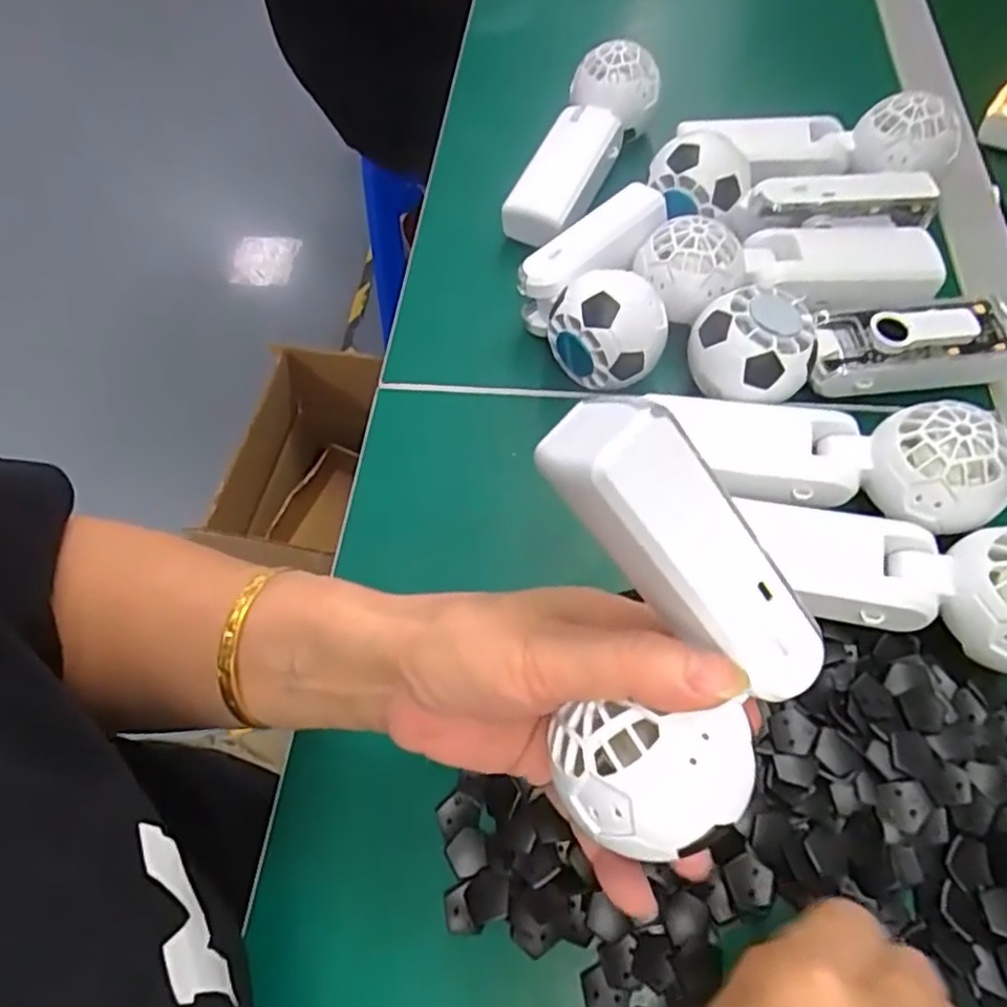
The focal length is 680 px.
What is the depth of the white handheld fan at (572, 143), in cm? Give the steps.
Endpoints: (638, 43), (529, 246)
Real span ≈ 15.5 cm
Span in the image = √((638 − 529)² + (246 − 43)²) = 230 px
Depth = focal length × real span / span in the image = 680 × 15.5 / 230 = 45.8 cm
